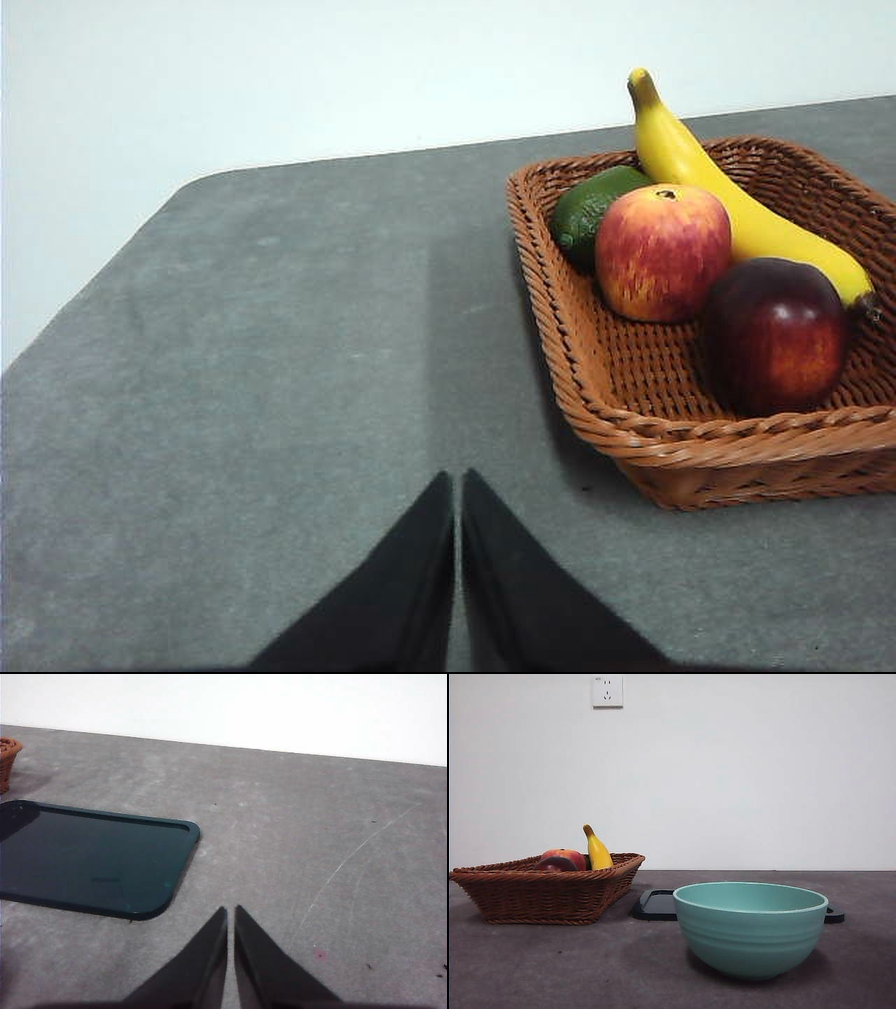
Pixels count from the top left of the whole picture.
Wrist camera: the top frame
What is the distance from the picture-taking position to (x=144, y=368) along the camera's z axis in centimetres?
38.7

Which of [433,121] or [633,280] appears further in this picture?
[433,121]

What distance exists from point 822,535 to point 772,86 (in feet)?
2.005

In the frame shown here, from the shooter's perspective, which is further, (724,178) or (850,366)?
(724,178)

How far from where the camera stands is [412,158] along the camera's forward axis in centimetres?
69.5

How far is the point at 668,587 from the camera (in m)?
0.230

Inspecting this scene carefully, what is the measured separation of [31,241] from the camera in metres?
0.735

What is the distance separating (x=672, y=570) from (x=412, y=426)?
0.453ft

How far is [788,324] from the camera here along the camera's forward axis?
0.830 feet

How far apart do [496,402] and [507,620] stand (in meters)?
0.253

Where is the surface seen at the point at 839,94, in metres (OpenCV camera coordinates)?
(0.423, -0.270, 0.709)

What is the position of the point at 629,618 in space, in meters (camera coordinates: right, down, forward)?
(0.059, 0.098, 0.222)

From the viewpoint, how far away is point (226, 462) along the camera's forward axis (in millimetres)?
310

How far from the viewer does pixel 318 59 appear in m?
0.654

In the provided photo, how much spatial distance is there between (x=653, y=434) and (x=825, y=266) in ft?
0.535

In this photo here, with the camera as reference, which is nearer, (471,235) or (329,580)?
(329,580)

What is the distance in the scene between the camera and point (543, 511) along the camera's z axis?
0.867 ft
